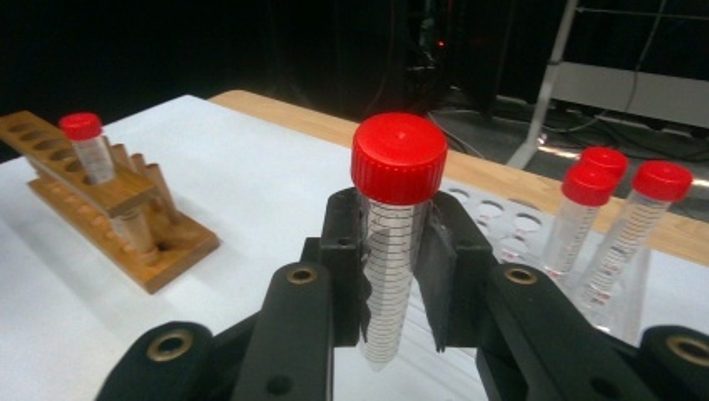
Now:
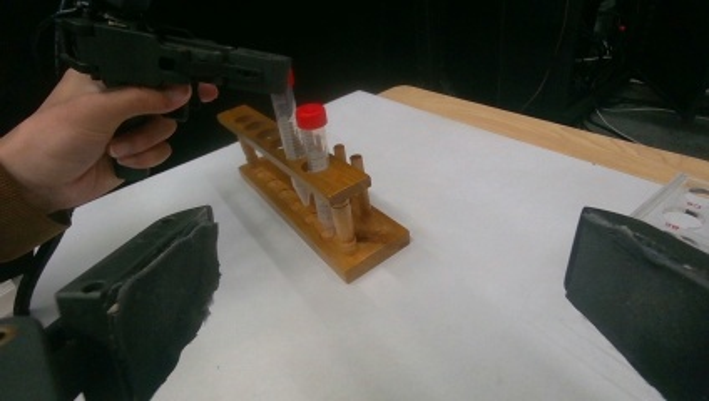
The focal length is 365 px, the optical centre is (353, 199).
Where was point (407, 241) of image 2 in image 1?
[215, 244]
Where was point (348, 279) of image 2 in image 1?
[150, 290]
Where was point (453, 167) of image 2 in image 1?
[271, 170]
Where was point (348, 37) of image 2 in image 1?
[187, 36]
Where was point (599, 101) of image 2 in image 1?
[429, 104]
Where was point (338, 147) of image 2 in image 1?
[136, 157]
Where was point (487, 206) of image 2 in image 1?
[295, 204]
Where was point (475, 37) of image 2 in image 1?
[319, 44]
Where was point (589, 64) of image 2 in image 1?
[418, 72]
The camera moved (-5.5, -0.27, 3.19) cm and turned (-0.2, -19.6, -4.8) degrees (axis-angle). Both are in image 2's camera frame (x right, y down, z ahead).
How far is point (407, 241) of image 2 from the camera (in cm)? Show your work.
Same point in image 1: (215, 244)
Lens distortion: small
Without the rotation = (215, 244) rotated by (0.2, 19.6, 4.8) degrees = (343, 234)
Shift in x = 343 - 407 = -64 px
Pixels from centre = 343 - 353 = -10 px
Depth = (focal length * move right - pixels from centre * move ahead) / shift = (365 * (-5.5) - (-10) * 3.19) / (-64) = (-2007.5 - (-31.9)) / (-64) = -1975.6 / (-64) = 30.9 cm
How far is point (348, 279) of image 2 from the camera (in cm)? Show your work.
Same point in image 1: (150, 290)
Lens distortion: small
Without the rotation = (150, 290) rotated by (0.2, 19.6, 4.8) degrees = (286, 268)
Shift in x = 286 - 348 = -62 px
Pixels from centre = 286 - 353 = -67 px
Depth = (focal length * move right - pixels from centre * move ahead) / shift = (365 * (-5.5) - (-67) * 3.19) / (-62) = (-2007.5 - (-213.73)) / (-62) = -1793.77 / (-62) = 28.9 cm
